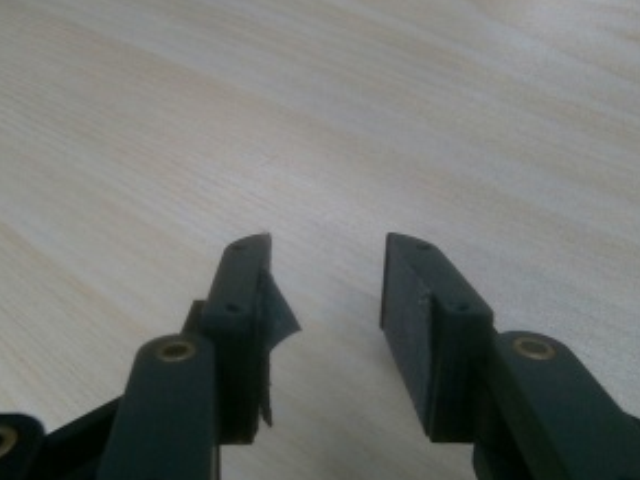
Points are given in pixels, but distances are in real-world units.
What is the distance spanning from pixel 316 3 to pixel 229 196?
79mm

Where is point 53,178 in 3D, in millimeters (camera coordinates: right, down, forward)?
(-93, -22, 160)

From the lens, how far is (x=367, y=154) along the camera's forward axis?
0.146 meters

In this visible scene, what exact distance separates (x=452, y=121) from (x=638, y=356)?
0.254ft

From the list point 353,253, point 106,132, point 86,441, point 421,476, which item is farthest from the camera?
point 106,132

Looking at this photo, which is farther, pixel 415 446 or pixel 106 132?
pixel 106 132

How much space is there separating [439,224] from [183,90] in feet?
0.325

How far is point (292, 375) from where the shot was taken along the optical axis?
4.96 inches

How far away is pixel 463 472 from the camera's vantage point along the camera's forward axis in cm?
11.3

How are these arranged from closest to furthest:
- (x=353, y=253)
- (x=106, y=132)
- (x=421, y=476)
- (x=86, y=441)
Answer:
(x=86, y=441) → (x=421, y=476) → (x=353, y=253) → (x=106, y=132)

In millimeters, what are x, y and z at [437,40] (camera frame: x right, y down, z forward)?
(38, -64, 156)

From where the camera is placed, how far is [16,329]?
0.142 meters

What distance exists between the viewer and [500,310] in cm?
12.5

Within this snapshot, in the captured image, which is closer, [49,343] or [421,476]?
[421,476]

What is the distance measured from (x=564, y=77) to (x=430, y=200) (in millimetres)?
55

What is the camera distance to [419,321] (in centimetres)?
8.1

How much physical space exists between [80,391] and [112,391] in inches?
0.41

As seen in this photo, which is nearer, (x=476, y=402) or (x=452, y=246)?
(x=476, y=402)

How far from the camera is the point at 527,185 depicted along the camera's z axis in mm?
136

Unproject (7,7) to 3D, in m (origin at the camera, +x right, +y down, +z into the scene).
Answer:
(-0.135, -0.101, 0.195)

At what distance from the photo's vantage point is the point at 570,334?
0.121 meters

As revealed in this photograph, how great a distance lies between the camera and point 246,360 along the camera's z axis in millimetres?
72

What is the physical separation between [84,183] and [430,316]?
0.131 metres
